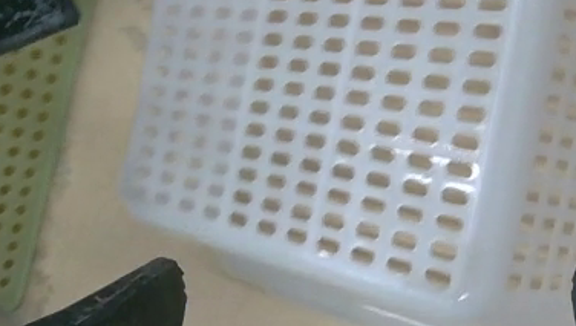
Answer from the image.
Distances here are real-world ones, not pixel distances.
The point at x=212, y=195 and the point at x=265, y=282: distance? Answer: Just about 12.4 cm.
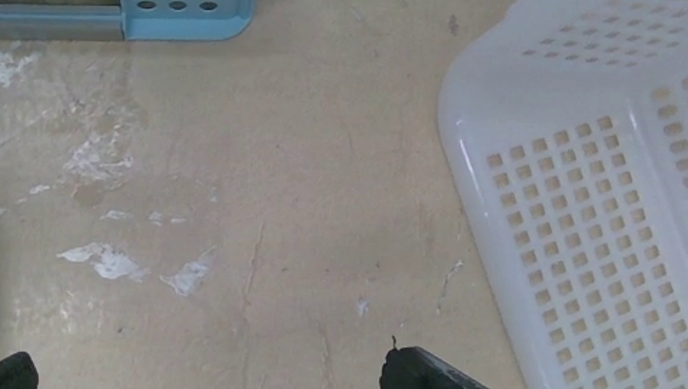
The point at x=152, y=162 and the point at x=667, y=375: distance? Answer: Just about 29.5 cm.
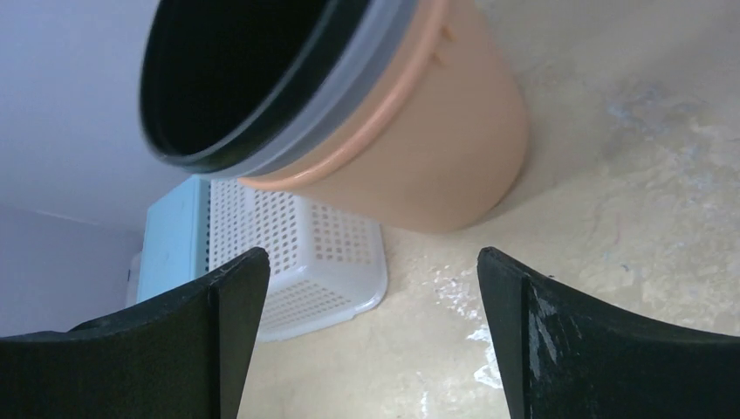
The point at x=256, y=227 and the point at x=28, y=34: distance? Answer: Just about 38.1 cm.
